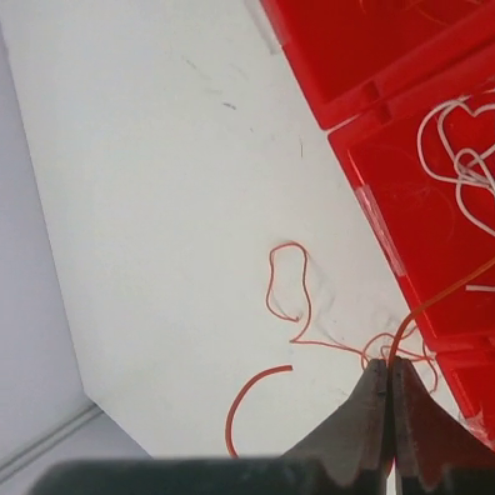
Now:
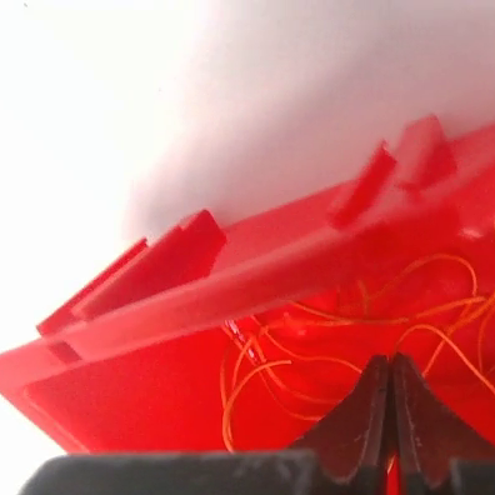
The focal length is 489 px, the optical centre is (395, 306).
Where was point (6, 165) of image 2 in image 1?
out of view
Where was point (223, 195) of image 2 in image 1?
out of view
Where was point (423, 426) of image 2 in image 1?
on the gripper
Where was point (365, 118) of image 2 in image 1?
out of view
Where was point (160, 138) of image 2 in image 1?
out of view
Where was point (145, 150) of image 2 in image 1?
out of view
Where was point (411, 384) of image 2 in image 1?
on the gripper
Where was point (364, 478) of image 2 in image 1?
on the gripper
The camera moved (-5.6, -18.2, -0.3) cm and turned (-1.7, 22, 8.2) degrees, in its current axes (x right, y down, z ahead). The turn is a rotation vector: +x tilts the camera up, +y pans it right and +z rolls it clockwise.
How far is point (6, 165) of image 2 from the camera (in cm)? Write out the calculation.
In image 1: out of view, so can't triangulate
Depth by eye ≈ 19.7 cm
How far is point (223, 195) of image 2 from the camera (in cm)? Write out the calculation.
In image 1: out of view, so can't triangulate
Depth by eye ≈ 18.1 cm
